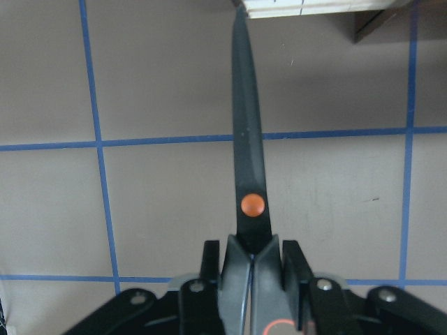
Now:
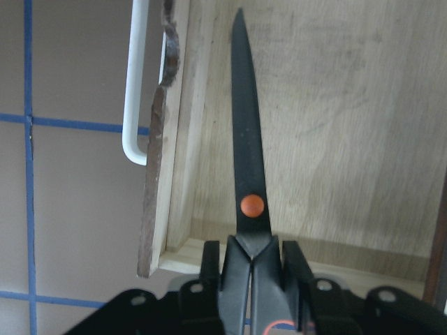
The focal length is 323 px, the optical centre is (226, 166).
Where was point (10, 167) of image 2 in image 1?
[70, 32]
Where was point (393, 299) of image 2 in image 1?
on the gripper
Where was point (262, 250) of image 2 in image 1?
moved
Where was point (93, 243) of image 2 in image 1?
[144, 86]
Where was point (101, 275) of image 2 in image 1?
[154, 113]
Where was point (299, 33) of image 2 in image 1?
out of view
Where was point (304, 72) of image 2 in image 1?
out of view
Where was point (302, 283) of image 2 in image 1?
on the gripper
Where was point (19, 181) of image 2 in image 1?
[78, 42]
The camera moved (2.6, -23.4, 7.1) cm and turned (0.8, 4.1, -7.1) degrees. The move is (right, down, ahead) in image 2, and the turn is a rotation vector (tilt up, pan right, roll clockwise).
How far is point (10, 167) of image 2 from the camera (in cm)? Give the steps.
Same point in image 1: (70, 32)
Lens distortion: small
With the camera's turn undone = (70, 32) rotated by (-0.8, -4.1, 7.1) degrees = (60, 12)
Shift in y = 12 − 167 = -155 px
Pixels from centre = 12 − 166 = -154 px
Depth = (focal length × move down − pixels from centre × move ahead) ÷ shift = (323 × (-23.4) − (-154) × 7.1) ÷ (-155) = (-7558.2 − (-1093.4)) ÷ (-155) = -6464.8 ÷ (-155) = 41.7 cm
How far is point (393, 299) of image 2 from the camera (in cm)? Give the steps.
Same point in image 1: it moves with the camera, so can't triangulate
Depth by eye ≈ 10.4 cm
